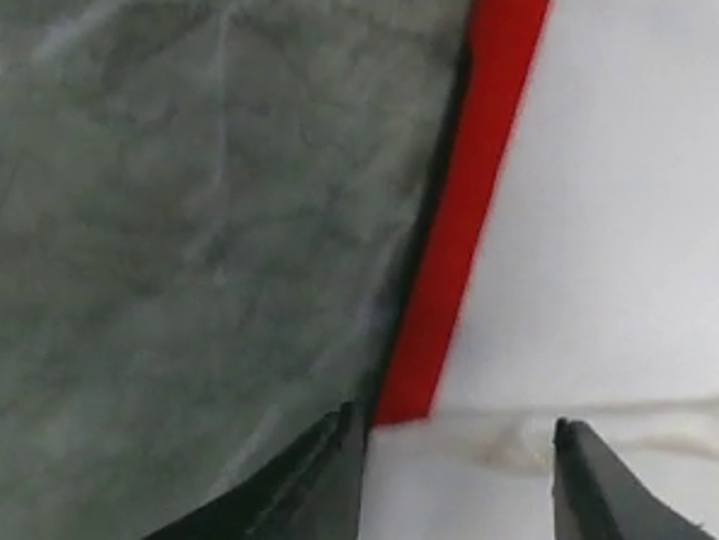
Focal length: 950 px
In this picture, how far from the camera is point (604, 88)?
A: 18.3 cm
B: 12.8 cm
A: 18.3 cm
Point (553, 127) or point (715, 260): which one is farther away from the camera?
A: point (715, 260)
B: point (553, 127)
A: point (715, 260)
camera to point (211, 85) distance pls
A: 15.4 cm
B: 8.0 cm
A: 15.4 cm
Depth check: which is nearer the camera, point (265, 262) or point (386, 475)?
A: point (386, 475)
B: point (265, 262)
B: point (265, 262)
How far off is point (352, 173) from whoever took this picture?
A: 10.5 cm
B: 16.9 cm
B: 16.9 cm
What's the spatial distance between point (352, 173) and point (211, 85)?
2.9 cm
